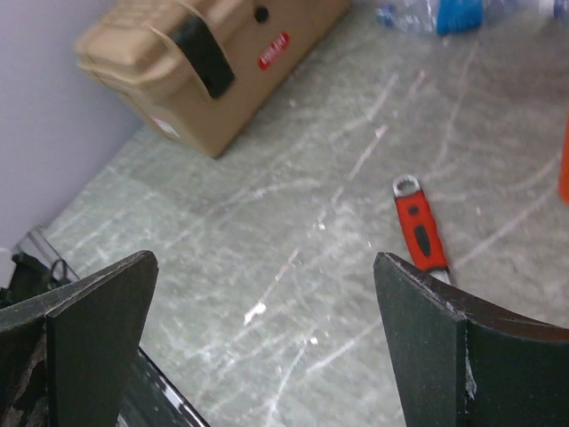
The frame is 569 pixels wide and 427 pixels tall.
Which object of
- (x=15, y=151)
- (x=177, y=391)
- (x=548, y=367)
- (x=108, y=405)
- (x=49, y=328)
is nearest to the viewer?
(x=548, y=367)

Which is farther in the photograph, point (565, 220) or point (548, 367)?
point (565, 220)

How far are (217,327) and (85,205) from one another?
16.73 inches

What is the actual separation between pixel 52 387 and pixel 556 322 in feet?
1.28

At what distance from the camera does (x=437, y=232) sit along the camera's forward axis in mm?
424

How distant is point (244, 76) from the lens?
23.91 inches

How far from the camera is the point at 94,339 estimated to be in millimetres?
100

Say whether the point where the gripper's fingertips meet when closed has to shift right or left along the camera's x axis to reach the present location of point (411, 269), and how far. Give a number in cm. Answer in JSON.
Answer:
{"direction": "right", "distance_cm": 4.8}

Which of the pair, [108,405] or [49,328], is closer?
[49,328]

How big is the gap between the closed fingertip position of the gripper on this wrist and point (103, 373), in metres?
0.07

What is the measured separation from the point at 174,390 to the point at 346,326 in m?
0.21

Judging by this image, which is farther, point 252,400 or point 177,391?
point 177,391

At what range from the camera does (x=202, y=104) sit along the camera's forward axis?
1.852 ft

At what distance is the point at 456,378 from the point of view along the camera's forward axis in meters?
0.08

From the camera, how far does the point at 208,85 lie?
542 millimetres

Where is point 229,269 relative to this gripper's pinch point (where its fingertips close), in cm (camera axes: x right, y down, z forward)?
(-6.5, 5.5, 36.0)

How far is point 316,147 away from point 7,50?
53.6 cm

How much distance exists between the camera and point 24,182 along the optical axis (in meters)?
0.71

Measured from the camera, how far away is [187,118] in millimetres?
562

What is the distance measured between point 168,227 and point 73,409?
1.735 ft

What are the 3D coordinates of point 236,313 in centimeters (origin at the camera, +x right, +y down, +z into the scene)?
(-5.9, 12.1, 46.8)

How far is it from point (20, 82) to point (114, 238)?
12.48 inches

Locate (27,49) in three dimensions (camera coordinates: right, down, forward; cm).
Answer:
(-43.8, -27.9, 64.3)

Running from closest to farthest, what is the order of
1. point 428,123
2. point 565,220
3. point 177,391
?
point 565,220 < point 177,391 < point 428,123

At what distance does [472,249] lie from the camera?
40.0cm

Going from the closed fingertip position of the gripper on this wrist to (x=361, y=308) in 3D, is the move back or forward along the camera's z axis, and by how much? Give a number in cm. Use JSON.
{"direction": "forward", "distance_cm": 26.3}

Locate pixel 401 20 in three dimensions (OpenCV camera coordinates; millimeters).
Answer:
(201, -332, 658)
